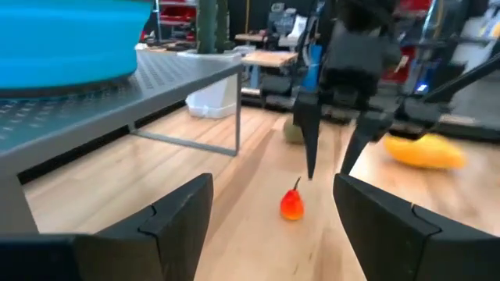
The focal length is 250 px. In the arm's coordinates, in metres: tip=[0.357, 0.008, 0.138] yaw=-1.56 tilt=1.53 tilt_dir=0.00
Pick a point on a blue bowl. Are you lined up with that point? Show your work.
Blue bowl: at (70, 38)
Spot straight below the gripper: below the image
Offset right in the image ~ -0.133 m
Offset up in the image ~ 0.082 m
Image right, in the arm's axes = (cos(yaw), sin(yaw)) = (cos(-1.56), sin(-1.56)) = (0.011, -1.000)
Image up, in the arm's axes = (-sin(yaw), cos(yaw)) = (1.000, 0.011)
Move = offset right * image right + offset up * image up = -0.133 * (0.011, -1.000) + 0.082 * (1.000, 0.011) = (0.081, 0.134) m
Goal = tip + move = (0.357, 0.008) + (0.081, 0.134) = (0.438, 0.142) m
Distance to move = sqrt(0.081**2 + 0.134**2) = 0.157 m
Lined up (within 0.02 m)? 0.157 >= 0.02, so no
